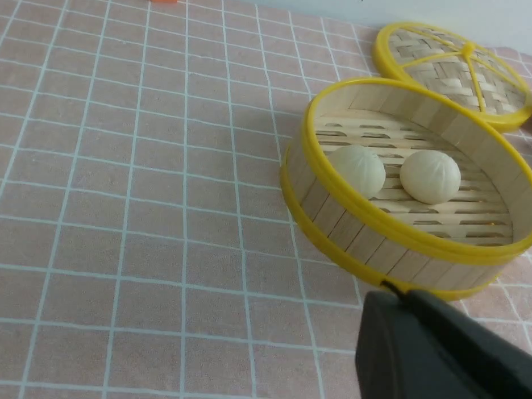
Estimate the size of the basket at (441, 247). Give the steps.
Actual size ≈ 19.6 cm
Edges: (300, 130), (520, 254)
Size in pixels = √((520 - 300)² + (254 - 130)²) = 253 px
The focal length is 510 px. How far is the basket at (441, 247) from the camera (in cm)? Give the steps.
Depth = focal length × actual size / size in pixels = 510 × 19.6 / 253 = 39.5 cm
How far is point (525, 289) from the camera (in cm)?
48.4
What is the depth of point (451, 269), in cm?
39.6
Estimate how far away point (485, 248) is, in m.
0.390
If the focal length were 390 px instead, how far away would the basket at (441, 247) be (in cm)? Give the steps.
Depth = focal length × actual size / size in pixels = 390 × 19.6 / 253 = 30.2 cm
